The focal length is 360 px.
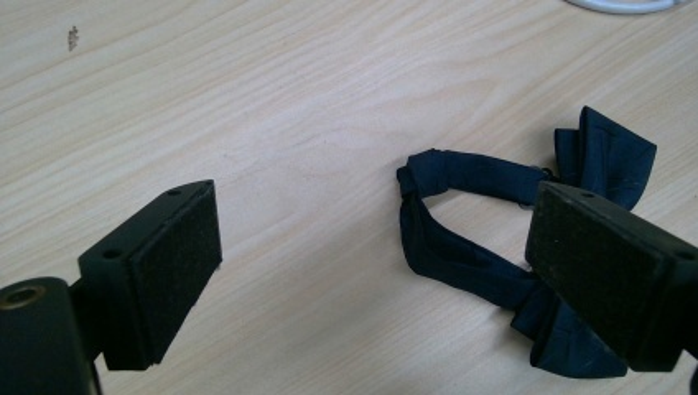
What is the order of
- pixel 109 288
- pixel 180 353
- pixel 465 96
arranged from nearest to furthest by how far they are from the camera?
pixel 109 288 → pixel 180 353 → pixel 465 96

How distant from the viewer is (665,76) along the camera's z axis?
0.643ft

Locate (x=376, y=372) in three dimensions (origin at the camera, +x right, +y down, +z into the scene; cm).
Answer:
(1.2, 7.9, 16.1)

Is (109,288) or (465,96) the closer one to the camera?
(109,288)

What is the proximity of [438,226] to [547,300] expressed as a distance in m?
0.057

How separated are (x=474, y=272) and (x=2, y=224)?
0.744ft

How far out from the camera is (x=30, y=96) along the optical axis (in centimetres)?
19.0

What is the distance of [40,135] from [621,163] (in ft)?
0.960

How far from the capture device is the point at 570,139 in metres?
0.169

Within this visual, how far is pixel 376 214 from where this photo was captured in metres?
0.177

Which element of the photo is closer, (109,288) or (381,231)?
(109,288)

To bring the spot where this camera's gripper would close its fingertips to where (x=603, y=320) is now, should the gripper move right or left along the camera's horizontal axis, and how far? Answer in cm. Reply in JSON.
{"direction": "right", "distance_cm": 4.3}

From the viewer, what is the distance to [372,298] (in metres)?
0.168

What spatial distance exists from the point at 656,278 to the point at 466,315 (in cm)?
11.2

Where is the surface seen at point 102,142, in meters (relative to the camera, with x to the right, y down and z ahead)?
(-0.128, -0.029, 0.184)

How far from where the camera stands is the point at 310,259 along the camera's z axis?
17.2 cm

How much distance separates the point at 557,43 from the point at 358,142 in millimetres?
128

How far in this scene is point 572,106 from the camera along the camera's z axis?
191mm

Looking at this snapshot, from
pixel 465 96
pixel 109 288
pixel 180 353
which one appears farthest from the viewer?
pixel 465 96

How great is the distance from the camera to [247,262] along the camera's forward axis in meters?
0.172

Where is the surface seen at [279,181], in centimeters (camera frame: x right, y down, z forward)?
(-3.5, -0.8, 18.1)

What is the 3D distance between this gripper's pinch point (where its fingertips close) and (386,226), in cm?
6.6

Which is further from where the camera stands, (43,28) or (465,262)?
(43,28)

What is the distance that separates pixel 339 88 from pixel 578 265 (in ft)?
0.479

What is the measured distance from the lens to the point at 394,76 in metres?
0.194

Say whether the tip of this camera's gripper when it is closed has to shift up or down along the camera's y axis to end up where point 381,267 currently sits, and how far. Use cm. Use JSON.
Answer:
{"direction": "down", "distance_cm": 3.1}

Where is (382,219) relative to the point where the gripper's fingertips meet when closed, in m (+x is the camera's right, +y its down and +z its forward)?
(0.007, 0.009, 0.065)
